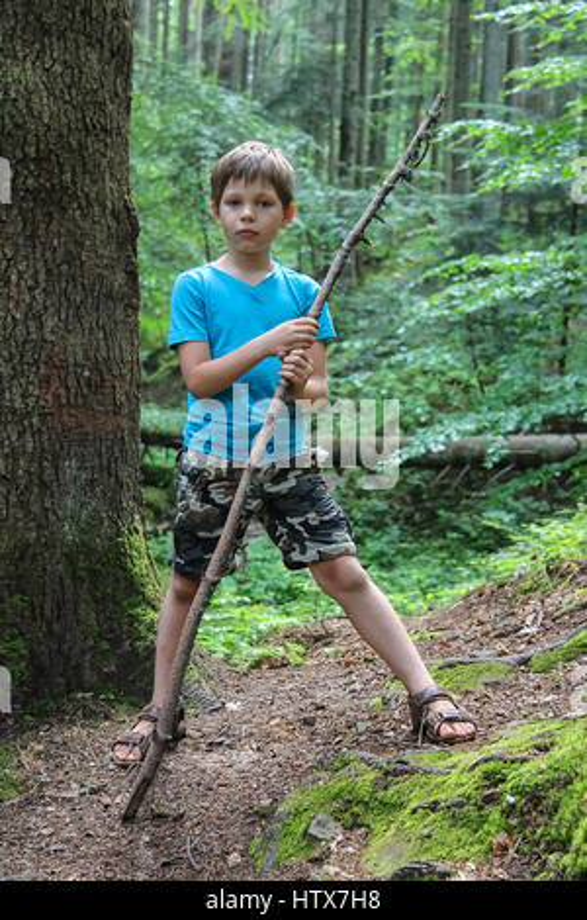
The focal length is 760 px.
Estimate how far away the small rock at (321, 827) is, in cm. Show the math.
Opposite edges: (305, 831), (340, 831)
True span ≈ 10.0 cm
Span in pixels = 340 - 305 = 35 px
Distance = focal length * true span / span in pixels = 760 * 10.0 / 35 = 217.1 cm
